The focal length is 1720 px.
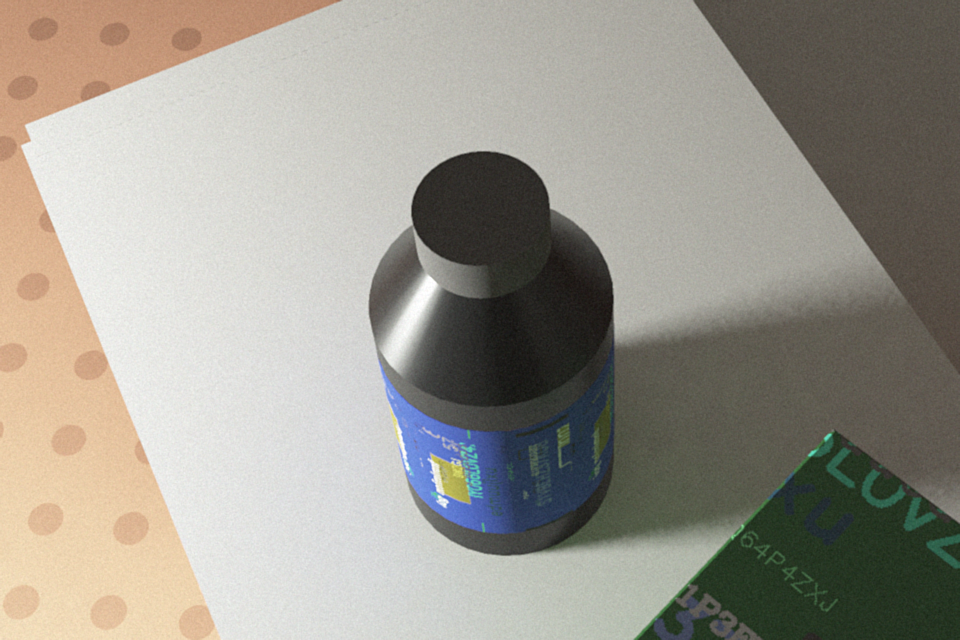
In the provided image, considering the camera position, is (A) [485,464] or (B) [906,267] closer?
(A) [485,464]

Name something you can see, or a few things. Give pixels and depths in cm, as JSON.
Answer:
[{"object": "bottle", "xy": [497, 357], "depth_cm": 38.2}]

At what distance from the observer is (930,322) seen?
2.476ft

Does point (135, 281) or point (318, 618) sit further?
point (135, 281)

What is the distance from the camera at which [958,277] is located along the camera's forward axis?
721 mm

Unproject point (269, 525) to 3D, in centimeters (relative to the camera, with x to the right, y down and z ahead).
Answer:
(-5.7, 5.6, 46.9)

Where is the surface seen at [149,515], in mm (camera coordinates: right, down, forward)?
(-152, 90, 791)

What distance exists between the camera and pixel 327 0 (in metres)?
0.944

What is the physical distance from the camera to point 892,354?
0.484 meters

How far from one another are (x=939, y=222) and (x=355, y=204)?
0.915 ft

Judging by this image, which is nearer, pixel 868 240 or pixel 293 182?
pixel 293 182

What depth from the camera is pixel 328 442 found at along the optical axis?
1.579 ft

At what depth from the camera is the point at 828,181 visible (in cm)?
68.4

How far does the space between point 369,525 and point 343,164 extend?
12.2cm

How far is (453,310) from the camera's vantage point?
379 mm

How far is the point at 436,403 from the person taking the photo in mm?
392

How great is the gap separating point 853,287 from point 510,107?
0.121m

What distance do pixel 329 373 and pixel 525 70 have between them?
12.2 centimetres
